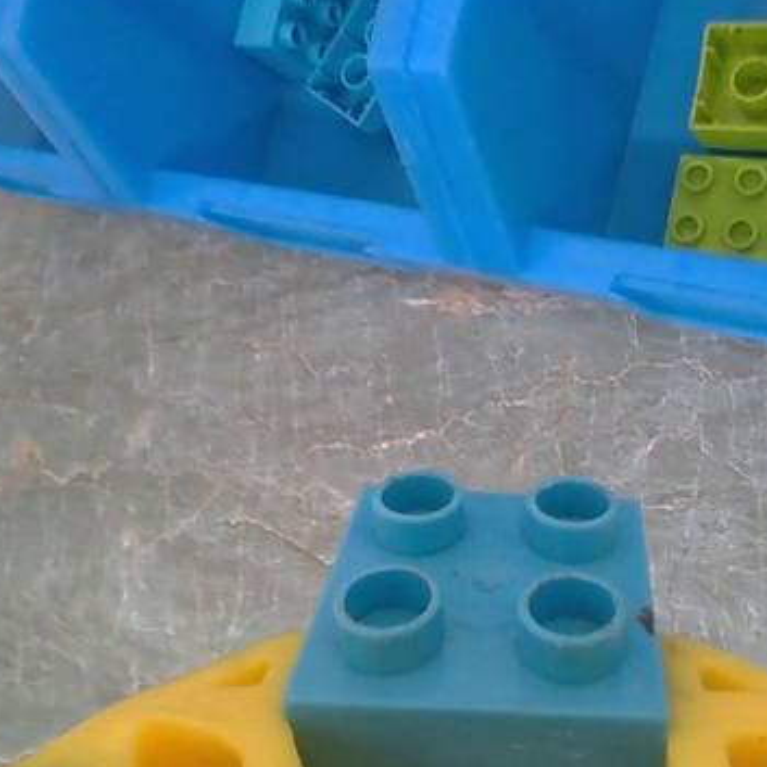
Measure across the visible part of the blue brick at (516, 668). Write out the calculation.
Actual size ≈ 3.2 cm
Endpoints: (300, 652), (664, 680)
Apparent size = √((664 − 300)² + (680 − 652)²) = 365 px
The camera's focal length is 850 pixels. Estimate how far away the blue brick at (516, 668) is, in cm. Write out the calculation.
Depth = focal length × actual size ÷ apparent size = 850 × 3.2 ÷ 365 = 7.5 cm
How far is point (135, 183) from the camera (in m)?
0.296
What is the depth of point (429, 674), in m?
0.072
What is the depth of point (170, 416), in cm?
36.2
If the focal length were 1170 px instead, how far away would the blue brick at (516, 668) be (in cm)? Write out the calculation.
Depth = focal length × actual size ÷ apparent size = 1170 × 3.2 ÷ 365 = 10.3 cm
